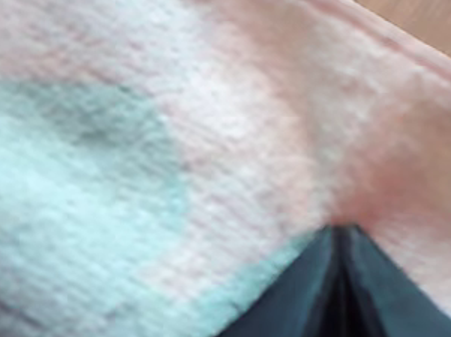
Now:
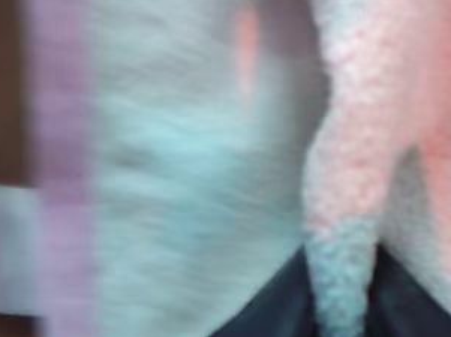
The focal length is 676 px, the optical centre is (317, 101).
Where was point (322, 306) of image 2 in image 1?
moved
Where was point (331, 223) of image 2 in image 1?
moved
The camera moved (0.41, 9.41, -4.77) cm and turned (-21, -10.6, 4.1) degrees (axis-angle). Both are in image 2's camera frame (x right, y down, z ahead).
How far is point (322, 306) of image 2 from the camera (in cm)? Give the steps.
Match in image 1: it moved, so can't triangulate
Depth ≈ 10.4 cm
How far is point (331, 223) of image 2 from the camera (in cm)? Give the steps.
Match in image 1: it moved, so can't triangulate
Depth ≈ 11.5 cm
